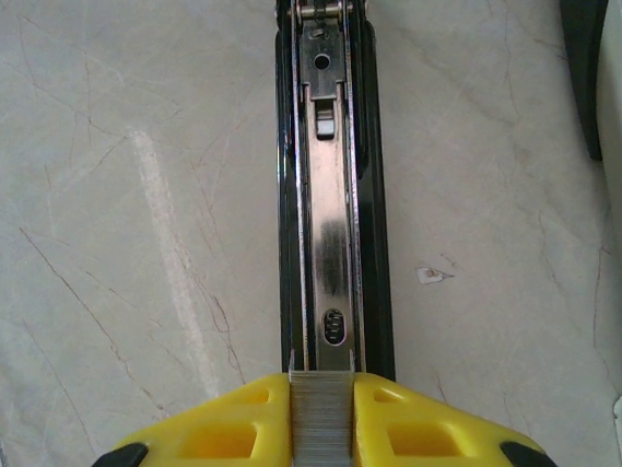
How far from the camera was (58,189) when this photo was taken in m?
0.15

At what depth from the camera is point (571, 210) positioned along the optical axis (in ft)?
0.44

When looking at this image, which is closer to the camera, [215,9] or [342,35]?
[342,35]

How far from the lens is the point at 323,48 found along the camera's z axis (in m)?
0.11

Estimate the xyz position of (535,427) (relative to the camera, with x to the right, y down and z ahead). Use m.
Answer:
(0.071, 0.061, 0.133)

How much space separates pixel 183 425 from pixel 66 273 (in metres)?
0.11

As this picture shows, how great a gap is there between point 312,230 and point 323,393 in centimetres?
3.7

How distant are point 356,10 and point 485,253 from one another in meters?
0.08

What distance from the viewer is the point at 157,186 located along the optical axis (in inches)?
5.85

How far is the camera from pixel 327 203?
0.339 ft

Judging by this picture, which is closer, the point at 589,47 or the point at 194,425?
the point at 194,425

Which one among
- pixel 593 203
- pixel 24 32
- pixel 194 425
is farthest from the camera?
pixel 24 32

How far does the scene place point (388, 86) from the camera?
140 mm

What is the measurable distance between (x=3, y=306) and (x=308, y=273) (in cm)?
12.4

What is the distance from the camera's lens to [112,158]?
151mm

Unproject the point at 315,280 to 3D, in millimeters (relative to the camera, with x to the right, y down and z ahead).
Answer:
(1, 11, 101)

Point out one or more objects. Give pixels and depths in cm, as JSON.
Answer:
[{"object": "black stapler", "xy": [326, 224], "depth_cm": 10.3}, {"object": "pale marbled counter", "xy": [102, 191], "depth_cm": 15.1}]

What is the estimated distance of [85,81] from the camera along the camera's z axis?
0.499ft
